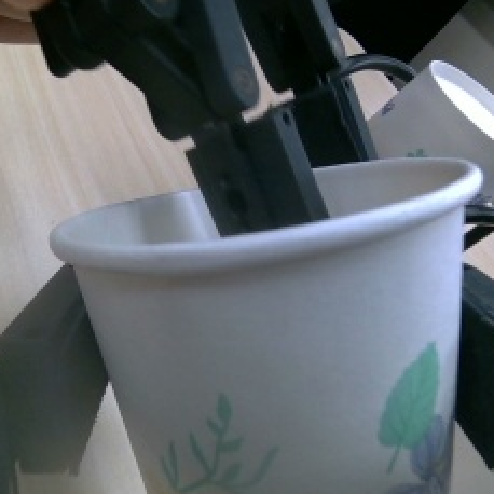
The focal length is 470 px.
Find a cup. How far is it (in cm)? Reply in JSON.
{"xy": [277, 333], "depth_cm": 5.5}
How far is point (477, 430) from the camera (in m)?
0.076
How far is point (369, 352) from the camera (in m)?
0.059
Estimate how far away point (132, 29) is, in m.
0.077
